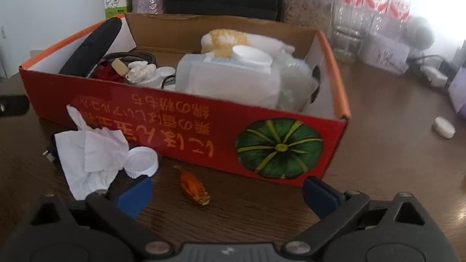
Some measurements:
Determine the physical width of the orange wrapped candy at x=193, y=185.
1.5 cm
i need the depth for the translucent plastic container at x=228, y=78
18.9 cm
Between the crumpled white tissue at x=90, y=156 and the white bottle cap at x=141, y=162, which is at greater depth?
the white bottle cap
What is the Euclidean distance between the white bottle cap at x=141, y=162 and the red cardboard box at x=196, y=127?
5.8 cm
